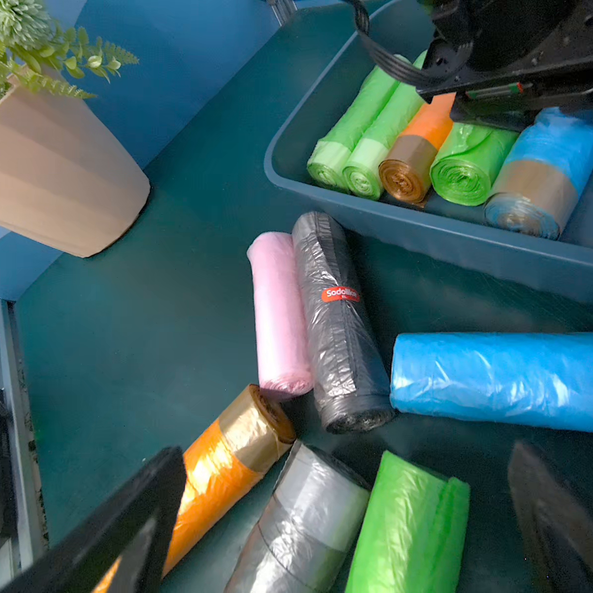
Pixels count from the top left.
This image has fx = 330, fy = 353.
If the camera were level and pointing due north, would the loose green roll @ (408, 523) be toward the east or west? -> east
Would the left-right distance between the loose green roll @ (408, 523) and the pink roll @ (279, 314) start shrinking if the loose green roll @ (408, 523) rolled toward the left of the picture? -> yes
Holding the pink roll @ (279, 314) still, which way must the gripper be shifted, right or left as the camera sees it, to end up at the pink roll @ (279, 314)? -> left
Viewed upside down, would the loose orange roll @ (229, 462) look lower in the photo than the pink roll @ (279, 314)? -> no
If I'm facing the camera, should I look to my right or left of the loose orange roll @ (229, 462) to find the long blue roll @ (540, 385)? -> left
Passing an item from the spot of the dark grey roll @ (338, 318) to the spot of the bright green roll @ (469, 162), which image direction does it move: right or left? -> right
